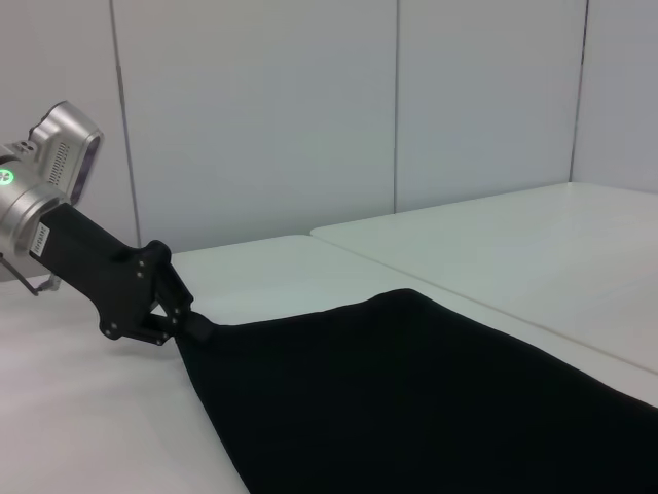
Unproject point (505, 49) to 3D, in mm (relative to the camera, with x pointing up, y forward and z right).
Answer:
(320, 1012, 274)

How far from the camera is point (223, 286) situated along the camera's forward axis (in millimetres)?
662

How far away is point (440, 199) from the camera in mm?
1035

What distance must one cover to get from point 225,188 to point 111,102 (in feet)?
0.590

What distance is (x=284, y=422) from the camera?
0.392m

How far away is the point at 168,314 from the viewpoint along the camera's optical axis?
48.0 cm

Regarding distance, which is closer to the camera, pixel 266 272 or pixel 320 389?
pixel 320 389

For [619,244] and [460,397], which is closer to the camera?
[460,397]

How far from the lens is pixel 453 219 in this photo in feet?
3.055

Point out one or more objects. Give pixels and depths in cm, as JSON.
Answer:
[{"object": "shirt", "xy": [411, 402], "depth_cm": 41.4}, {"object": "pale wall", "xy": [258, 114], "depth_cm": 84.5}]

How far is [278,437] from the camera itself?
0.375 m

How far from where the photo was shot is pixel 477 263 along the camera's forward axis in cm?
71.5

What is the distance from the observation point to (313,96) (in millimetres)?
876

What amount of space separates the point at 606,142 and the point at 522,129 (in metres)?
0.153

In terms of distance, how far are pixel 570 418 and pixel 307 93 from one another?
1.985ft

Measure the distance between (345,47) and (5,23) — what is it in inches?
16.65

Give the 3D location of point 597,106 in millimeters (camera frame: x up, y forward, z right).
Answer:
(247, 1096, 457)

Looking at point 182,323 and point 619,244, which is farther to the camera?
point 619,244
